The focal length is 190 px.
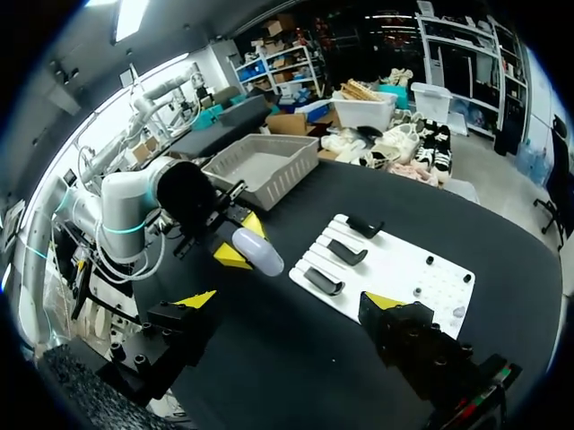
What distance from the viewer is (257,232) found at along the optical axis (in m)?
0.19

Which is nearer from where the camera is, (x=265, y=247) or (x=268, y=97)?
(x=265, y=247)

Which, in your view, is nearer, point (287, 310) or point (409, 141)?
point (287, 310)

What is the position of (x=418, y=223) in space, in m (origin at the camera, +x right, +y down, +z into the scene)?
(0.245, -0.003, 0.306)

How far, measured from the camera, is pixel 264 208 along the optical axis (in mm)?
452

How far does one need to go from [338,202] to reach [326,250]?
0.13 metres

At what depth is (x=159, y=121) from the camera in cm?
202.2

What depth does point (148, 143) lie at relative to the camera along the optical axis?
2272mm

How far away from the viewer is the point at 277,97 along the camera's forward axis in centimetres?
318.7

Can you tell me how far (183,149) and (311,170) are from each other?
1480mm

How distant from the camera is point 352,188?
0.42 m

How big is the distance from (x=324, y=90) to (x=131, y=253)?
3780 mm

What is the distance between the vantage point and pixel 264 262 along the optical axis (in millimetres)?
158

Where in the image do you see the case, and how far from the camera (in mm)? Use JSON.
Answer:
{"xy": [258, 252], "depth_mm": 156}

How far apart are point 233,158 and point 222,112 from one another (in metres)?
0.87

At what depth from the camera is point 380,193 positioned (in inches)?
15.17

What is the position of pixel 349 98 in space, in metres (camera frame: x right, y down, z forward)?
(0.408, -0.883, 1.067)

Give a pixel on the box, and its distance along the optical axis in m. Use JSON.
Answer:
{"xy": [265, 165], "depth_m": 0.621}

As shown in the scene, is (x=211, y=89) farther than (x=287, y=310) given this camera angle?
Yes
